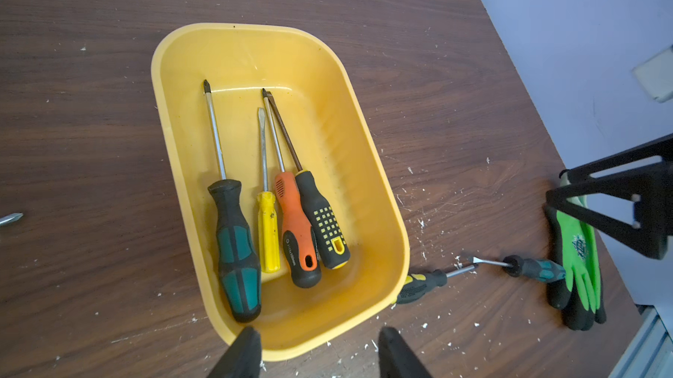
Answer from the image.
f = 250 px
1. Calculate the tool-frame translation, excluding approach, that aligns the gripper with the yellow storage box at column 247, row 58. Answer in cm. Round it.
Aligning the claw with the yellow storage box at column 247, row 58 in the tool frame takes 7 cm left and 8 cm up.
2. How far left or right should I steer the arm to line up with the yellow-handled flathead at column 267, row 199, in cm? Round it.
Close to 4 cm left.
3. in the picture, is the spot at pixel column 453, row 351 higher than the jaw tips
No.
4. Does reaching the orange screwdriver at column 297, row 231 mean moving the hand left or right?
The answer is left.
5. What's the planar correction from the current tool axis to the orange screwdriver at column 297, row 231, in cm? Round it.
The gripper should go 2 cm left and 4 cm down.
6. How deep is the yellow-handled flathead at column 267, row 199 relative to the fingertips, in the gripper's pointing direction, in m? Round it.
Looks like 0.14 m.
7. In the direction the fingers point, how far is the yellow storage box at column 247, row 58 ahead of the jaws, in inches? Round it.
Still 9 in.
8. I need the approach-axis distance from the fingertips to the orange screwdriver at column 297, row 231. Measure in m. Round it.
It's 0.12 m.
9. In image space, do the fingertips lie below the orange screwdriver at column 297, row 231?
Yes.
